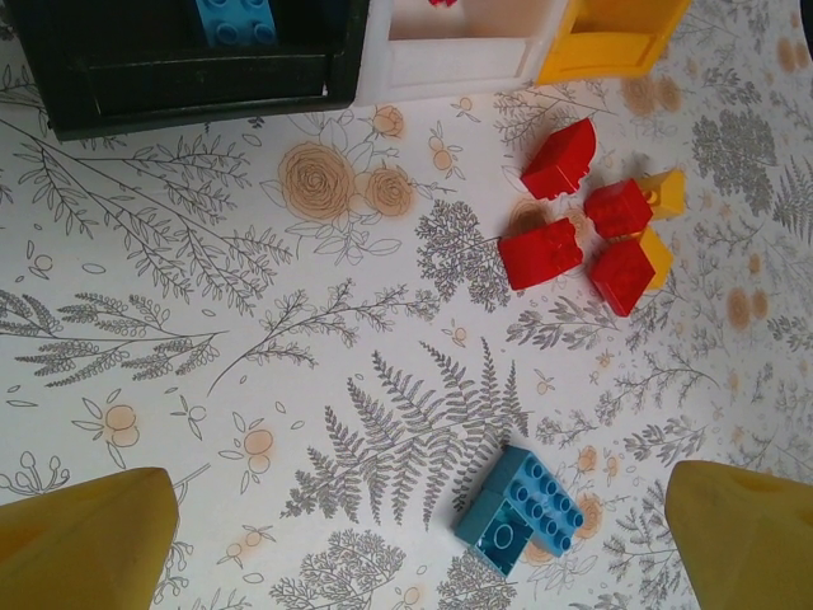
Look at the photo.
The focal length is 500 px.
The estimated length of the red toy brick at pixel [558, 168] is 2.2 in.
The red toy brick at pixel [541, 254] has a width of 1.2 in.
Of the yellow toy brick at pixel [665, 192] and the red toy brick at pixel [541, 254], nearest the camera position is the red toy brick.
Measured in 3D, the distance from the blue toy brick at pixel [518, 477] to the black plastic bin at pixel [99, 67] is 10.6 in.
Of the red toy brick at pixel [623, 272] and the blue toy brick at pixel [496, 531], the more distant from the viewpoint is the red toy brick.
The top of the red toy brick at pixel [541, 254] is 0.9 in above the tabletop.
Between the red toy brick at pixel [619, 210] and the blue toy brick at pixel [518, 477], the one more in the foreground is the blue toy brick.
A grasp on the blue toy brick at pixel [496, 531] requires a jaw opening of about 1.4 in.
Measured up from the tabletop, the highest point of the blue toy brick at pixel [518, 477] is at 0.9 in.
